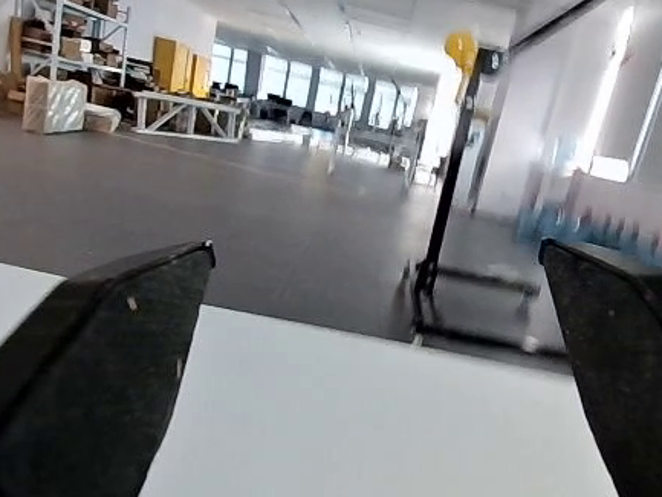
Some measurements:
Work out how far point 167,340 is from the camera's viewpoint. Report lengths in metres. approx. 0.084 metres
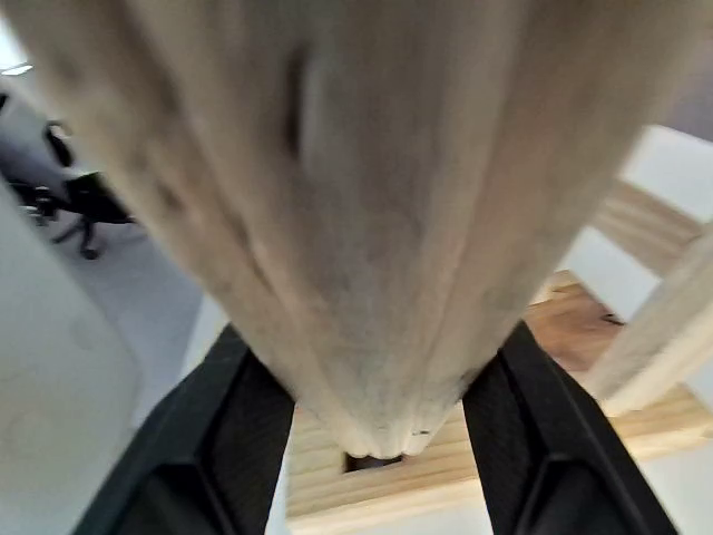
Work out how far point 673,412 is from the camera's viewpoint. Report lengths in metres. approx. 0.171 metres
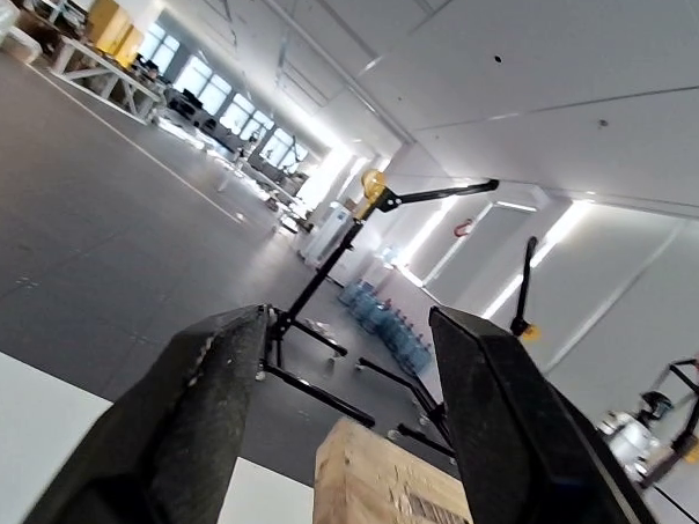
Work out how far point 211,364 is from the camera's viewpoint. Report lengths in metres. approx. 0.068 metres
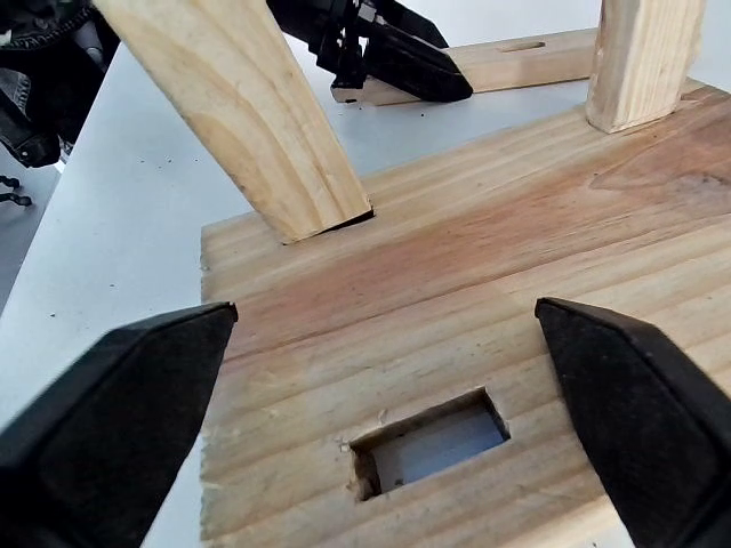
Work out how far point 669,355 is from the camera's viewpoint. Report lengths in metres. approx. 0.061 metres
